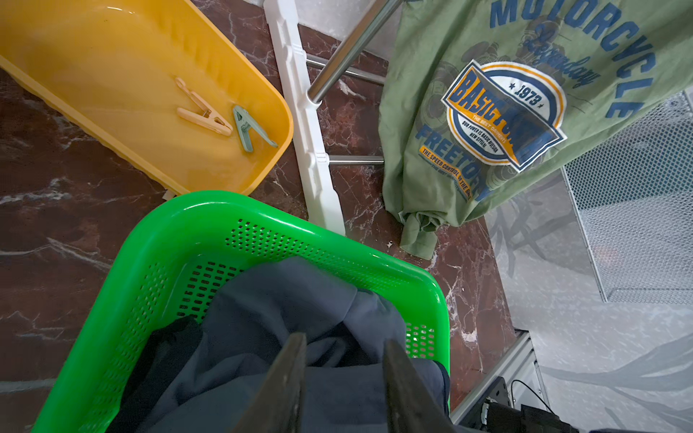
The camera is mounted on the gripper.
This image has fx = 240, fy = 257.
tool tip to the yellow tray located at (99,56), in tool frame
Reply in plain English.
Estimate: 25.5 cm to the left, 11.2 cm up and 23.3 cm forward.
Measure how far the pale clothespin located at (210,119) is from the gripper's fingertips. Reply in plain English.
The pale clothespin located at (210,119) is 30.1 cm away.
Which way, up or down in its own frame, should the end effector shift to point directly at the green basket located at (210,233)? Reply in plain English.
In the tool frame, pointing straight at the green basket located at (210,233) requires the gripper to move down.
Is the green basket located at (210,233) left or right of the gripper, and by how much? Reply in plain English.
13.3 cm to the left, roughly.
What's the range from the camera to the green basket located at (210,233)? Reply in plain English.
24.0 cm.
